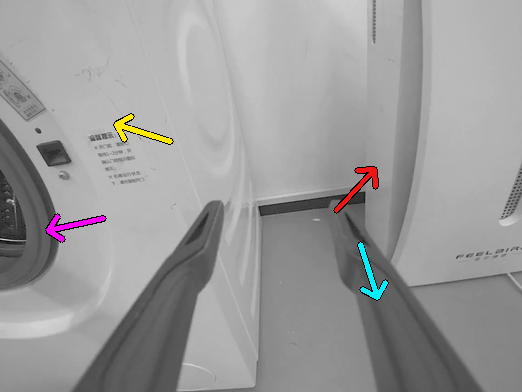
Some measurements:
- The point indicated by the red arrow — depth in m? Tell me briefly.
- The depth is 0.557 m.
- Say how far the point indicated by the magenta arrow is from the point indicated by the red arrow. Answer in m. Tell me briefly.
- Close to 0.551 m.
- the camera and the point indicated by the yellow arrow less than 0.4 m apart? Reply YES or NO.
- YES.
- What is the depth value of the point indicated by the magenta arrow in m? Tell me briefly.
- Looks like 0.297 m.
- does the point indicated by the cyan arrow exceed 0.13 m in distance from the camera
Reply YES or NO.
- NO.
